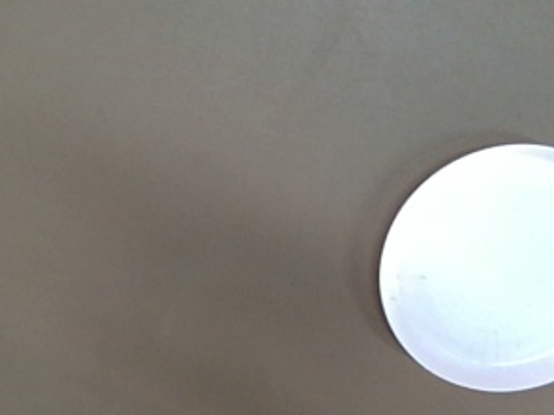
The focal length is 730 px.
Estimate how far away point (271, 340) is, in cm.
57.9
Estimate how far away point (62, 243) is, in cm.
57.1
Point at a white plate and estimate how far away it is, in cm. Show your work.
Pixel: (511, 263)
Endpoints: (511, 145), (511, 389)
Apparent size = 389 - 145 = 244 px
Real size: about 18.5 cm
Distance from the camera = focal length * real size / apparent size = 730 * 18.5 / 244 = 55.3 cm
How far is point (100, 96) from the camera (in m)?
0.534
